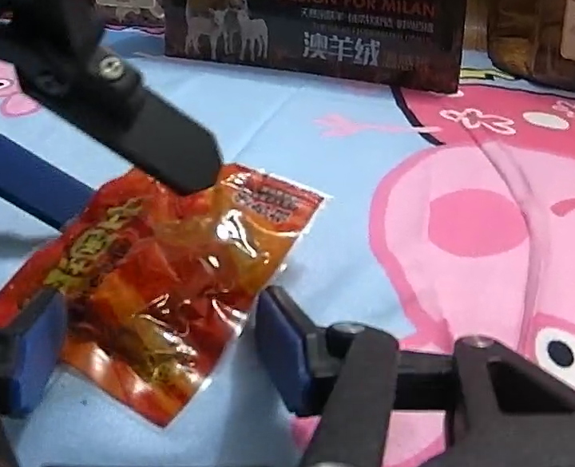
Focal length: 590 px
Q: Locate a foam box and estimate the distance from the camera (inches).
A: I don't see any foam box in this image.
Q: Give me the range from the camera to the spot at (x=445, y=84).
A: About 14.2 in
Q: How far into the scene is the spot at (x=9, y=75), counting from the camera?
A: About 13.7 in
Q: which one is more distant the packet near (x=173, y=258) or the spot at (x=357, y=259)
A: The spot at (x=357, y=259)
